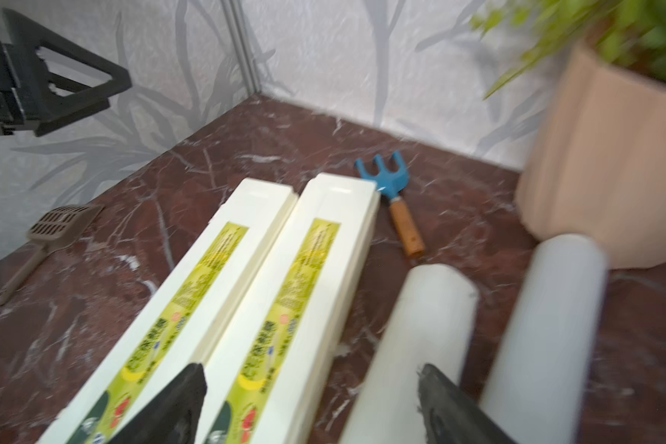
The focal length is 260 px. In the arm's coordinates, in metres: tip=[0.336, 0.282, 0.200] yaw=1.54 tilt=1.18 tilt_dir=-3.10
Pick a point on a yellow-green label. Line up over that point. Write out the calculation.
Yellow-green label: pixel (237, 420)
Where the gripper would land: (341, 430)
Gap right in the image ~ -0.068 m
Gap up in the image ~ -0.002 m
Image right, in the arm's axes = (cos(yaw), sin(yaw)) = (cos(1.54), sin(1.54)) = (0.031, 1.000)
Image up, in the arm's axes = (-sin(yaw), cos(yaw)) = (-1.000, 0.031)
Move = gap right * image right + gap up * image up = -0.068 * (0.031, 1.000) + (-0.002) * (-1.000, 0.031) = (0.000, -0.068) m
Goal = tip + move = (0.336, 0.282) + (0.000, -0.068) = (0.336, 0.214) m
Length of the move = sqrt(0.000**2 + (-0.068)**2) = 0.068 m
Lined up to begin with (within 0.02 m)? 0.068 >= 0.02, so no
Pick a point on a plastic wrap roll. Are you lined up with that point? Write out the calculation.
Plastic wrap roll: pixel (534, 385)
Where the gripper would land: (341, 430)
Gap right in the image ~ 0.155 m
Gap up in the image ~ 0.023 m
Image right, in the arm's axes = (cos(yaw), sin(yaw)) = (cos(1.54), sin(1.54)) = (0.031, 1.000)
Image up, in the arm's axes = (-sin(yaw), cos(yaw)) = (-1.000, 0.031)
Move = gap right * image right + gap up * image up = 0.155 * (0.031, 1.000) + 0.023 * (-1.000, 0.031) = (-0.018, 0.156) m
Goal = tip + move = (0.336, 0.282) + (-0.018, 0.156) = (0.318, 0.438) m
Length of the move = sqrt((-0.018)**2 + 0.156**2) = 0.157 m
Lined up (within 0.02 m)? 0.157 >= 0.02, so no
